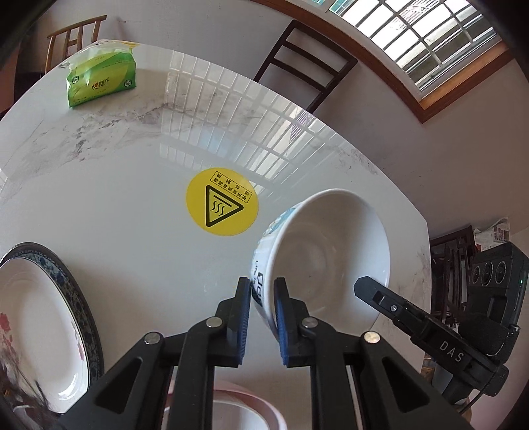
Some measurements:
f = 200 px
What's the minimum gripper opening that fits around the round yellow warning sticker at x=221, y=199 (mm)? 95 mm
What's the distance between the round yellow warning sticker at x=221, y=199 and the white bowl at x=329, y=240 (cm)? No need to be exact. 15 cm
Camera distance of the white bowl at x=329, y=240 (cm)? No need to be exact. 16 cm
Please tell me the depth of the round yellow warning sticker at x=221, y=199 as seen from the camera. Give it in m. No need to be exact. 0.25 m
